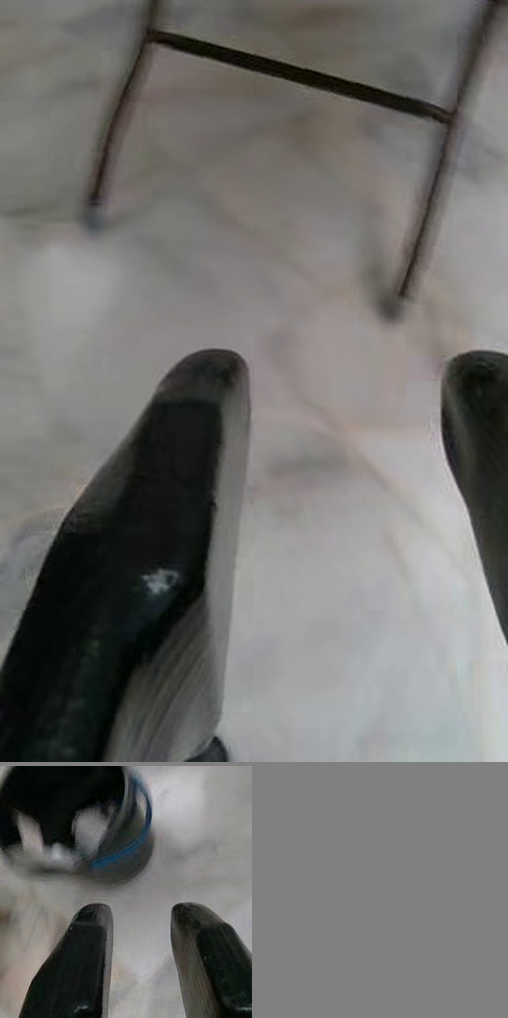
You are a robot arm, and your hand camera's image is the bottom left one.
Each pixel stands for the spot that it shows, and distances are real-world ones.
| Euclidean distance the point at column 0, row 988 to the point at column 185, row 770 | 81 centimeters. |
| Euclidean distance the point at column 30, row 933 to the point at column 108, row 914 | 84 centimeters. |
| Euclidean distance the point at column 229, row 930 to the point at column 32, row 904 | 87 centimeters. |
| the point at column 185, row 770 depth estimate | 81 centimeters. |
